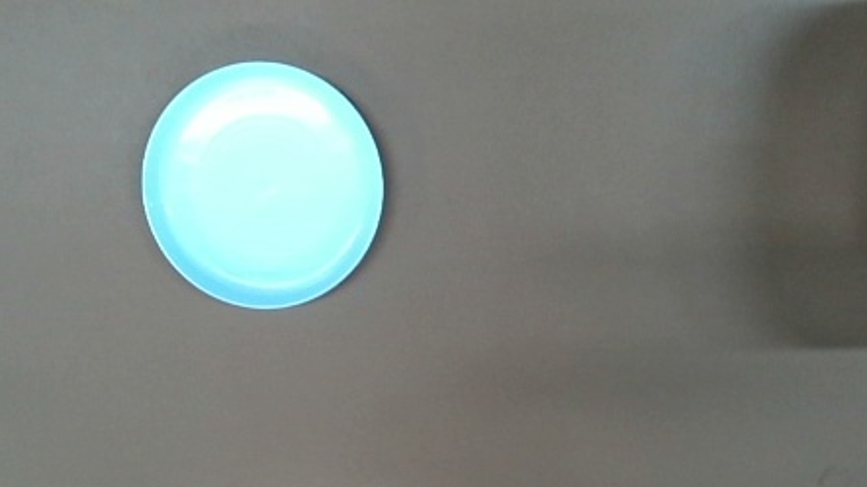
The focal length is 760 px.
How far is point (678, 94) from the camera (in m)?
0.558
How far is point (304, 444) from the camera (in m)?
0.636
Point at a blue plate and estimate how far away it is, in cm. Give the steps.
Position in the image: (263, 171)
Endpoints: (263, 63), (263, 308)
Span in the image = 308 - 63 = 245 px
Physical span ≈ 18.3 cm
Depth = focal length * physical span / span in the image = 760 * 18.3 / 245 = 56.8 cm
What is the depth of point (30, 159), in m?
0.596
